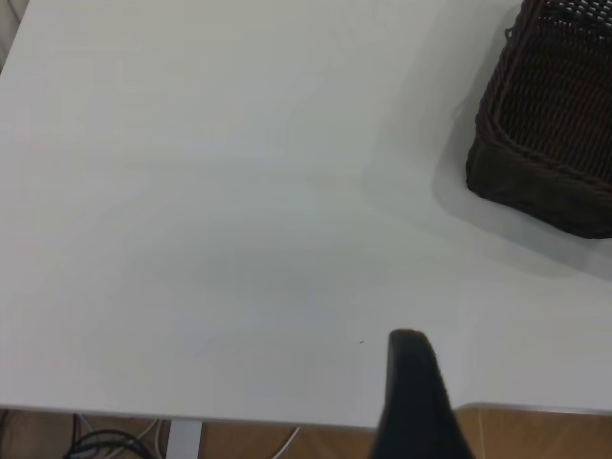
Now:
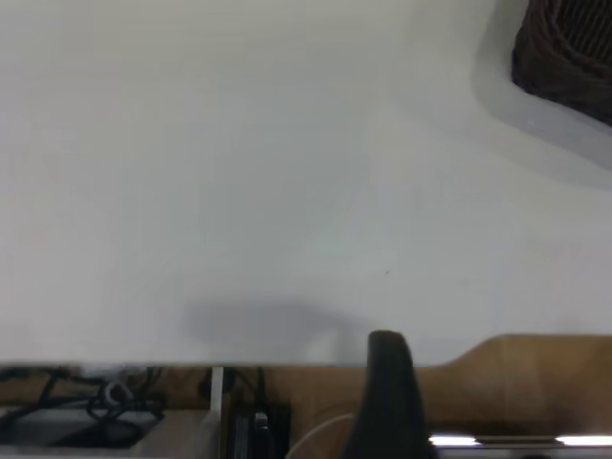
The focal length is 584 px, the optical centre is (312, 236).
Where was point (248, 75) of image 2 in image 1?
[243, 170]
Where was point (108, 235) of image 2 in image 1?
[101, 294]
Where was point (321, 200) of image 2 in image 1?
[303, 273]
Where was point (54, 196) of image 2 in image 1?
[57, 258]
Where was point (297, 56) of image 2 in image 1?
[287, 159]
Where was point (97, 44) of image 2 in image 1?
[116, 140]
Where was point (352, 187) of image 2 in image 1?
[331, 264]
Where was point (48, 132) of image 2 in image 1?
[61, 205]
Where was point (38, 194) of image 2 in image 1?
[42, 256]
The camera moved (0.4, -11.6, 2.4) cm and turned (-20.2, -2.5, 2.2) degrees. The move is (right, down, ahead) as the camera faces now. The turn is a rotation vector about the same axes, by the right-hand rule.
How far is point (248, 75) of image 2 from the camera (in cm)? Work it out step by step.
In image 1: (243, 170)
Lens distortion: small
With the camera's turn undone = (243, 170) rotated by (20.2, 2.5, -2.2) degrees = (256, -53)
Shift in y = -53 - 75 = -128 px
Pixels from centre = -53 - 236 = -289 px
Depth = (focal length * move down - pixels from centre * move ahead) / shift = (584 * (-11.6) - (-289) * 2.4) / (-128) = (-6774.4 - (-693.6)) / (-128) = -6080.8 / (-128) = 47.5 cm
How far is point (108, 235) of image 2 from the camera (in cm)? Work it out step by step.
In image 1: (101, 294)
Lens distortion: small
With the camera's turn undone = (101, 294) rotated by (20.2, 2.5, -2.2) degrees = (123, 93)
Shift in y = 93 - 235 = -142 px
Pixels from centre = 93 - 236 = -143 px
Depth = (focal length * move down - pixels from centre * move ahead) / shift = (584 * (-11.6) - (-143) * 2.4) / (-142) = (-6774.4 - (-343.2)) / (-142) = -6431.2 / (-142) = 45.3 cm
